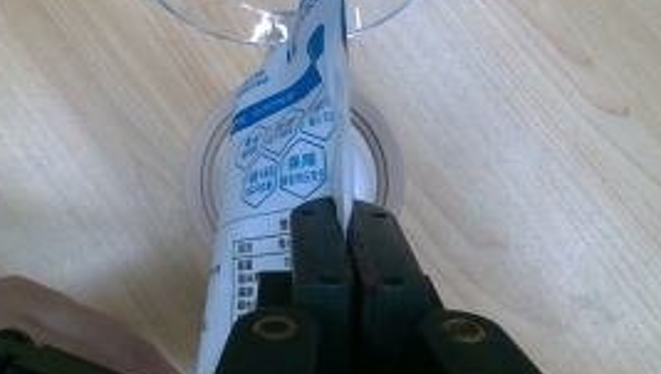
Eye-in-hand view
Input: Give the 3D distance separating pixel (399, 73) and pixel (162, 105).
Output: About 12.7 centimetres, straight-line.
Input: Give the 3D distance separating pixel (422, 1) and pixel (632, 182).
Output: 14.7 centimetres
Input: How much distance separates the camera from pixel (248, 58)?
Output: The camera is 28.8 centimetres from pixel (248, 58).
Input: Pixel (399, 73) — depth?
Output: Close to 29.2 centimetres.
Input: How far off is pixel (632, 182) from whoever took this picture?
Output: The depth is 29.5 centimetres.
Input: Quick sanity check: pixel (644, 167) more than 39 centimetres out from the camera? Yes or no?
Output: No
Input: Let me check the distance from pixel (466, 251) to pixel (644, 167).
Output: 10.5 centimetres or so.
